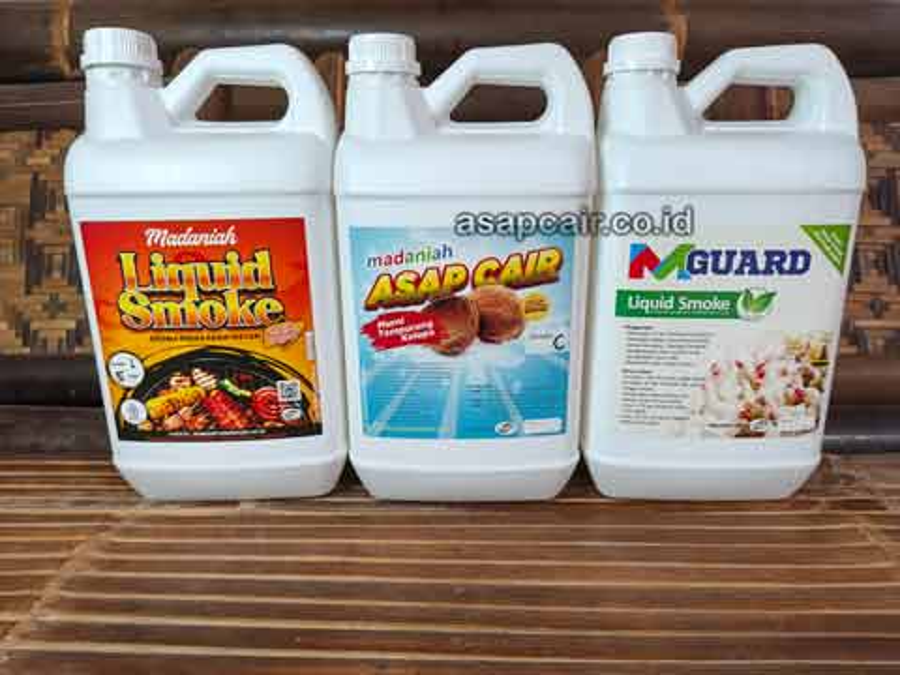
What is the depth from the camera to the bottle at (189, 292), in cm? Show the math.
Edges: (145, 32), (163, 499)
Physical size across the line of sight ≈ 34.1 cm
Size in the image = √((163 - 145)² + (499 - 32)²) = 467 px
Focal length ≈ 600 px
Distance = focal length · physical size / size in the image = 600 · 34.1 / 467 = 43.8 cm
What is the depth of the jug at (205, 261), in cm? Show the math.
Edges: (205, 50), (223, 499)
Physical size across the line of sight ≈ 32.7 cm
Size in the image = √((223 - 205)² + (499 - 50)²) = 449 px
Distance = focal length · physical size / size in the image = 600 · 32.7 / 449 = 43.7 cm
